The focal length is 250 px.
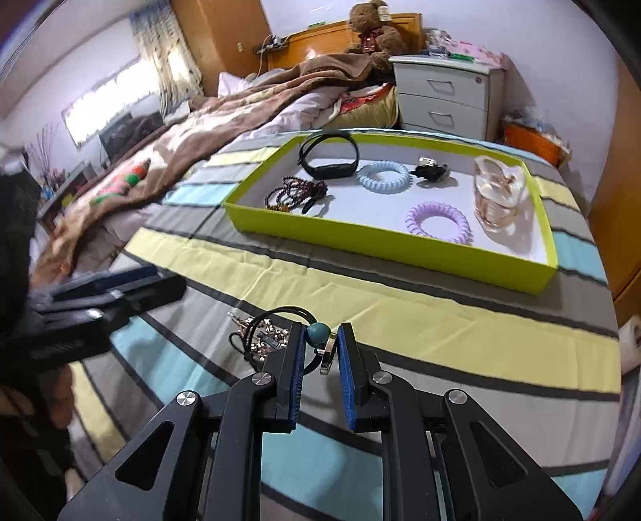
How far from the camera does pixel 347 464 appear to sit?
0.327 ft

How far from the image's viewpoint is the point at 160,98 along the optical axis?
1689 mm

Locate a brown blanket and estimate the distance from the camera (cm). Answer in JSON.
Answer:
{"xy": [224, 120], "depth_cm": 87.4}

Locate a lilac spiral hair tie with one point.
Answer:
(436,223)

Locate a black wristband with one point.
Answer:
(328, 160)

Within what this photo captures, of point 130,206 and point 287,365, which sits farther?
point 130,206

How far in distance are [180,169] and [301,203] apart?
520 millimetres

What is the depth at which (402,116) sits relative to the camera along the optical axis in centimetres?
86.0

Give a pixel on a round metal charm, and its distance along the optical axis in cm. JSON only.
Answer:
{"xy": [328, 355], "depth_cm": 11.2}

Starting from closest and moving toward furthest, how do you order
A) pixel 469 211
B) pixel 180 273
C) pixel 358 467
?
pixel 358 467
pixel 469 211
pixel 180 273

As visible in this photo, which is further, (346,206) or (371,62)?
(371,62)

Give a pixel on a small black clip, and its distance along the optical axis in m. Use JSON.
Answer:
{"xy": [431, 171], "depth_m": 0.209}

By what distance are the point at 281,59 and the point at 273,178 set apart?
206.2 centimetres

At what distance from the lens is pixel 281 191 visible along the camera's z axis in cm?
25.6

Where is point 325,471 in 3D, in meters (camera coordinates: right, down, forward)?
(0.003, 0.108, 0.099)

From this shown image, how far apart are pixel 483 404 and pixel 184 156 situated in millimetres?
823

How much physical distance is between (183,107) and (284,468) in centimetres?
280.2

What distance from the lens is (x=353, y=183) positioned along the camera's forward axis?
24.1 centimetres

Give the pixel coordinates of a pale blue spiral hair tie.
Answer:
(383, 176)

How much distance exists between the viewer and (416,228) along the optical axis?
17.8 cm

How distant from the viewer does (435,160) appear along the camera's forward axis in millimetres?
231

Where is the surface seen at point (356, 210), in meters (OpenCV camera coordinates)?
(0.033, -0.052, 0.214)

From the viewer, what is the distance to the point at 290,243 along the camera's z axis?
209 mm
